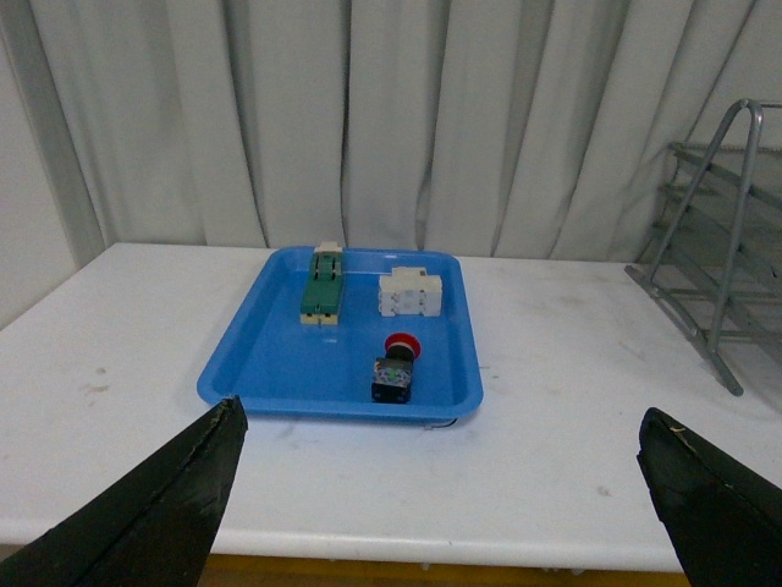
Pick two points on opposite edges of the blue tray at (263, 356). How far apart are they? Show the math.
Actual span ≈ 25.7 cm
Edges: (229, 326), (472, 341)
Span in pixels = sqrt((472 - 229)^2 + (341 - 326)^2) = 243 px
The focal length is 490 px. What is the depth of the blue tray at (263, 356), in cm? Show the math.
Depth = focal length * actual span / span in pixels = 490 * 25.7 / 243 = 51.8 cm
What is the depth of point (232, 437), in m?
0.094
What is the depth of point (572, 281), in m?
0.698
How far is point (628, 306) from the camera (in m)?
0.642
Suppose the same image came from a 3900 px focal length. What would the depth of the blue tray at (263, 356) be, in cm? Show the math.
Depth = focal length * actual span / span in pixels = 3900 * 25.7 / 243 = 412.5 cm
